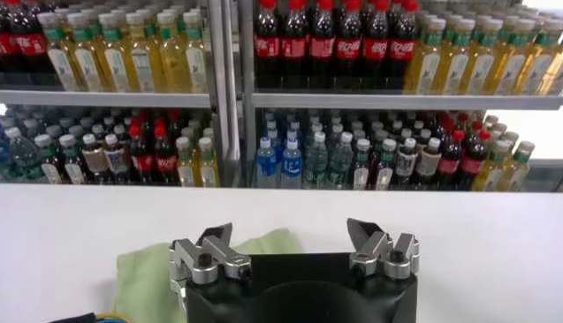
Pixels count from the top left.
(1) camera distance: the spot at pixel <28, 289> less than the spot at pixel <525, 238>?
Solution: Yes.
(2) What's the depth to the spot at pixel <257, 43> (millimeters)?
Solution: Its depth is about 756 millimeters.
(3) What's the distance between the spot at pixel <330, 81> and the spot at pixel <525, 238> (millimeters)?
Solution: Around 626 millimeters, point to point.
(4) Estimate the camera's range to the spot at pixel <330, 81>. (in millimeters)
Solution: I'd say 816 millimeters.
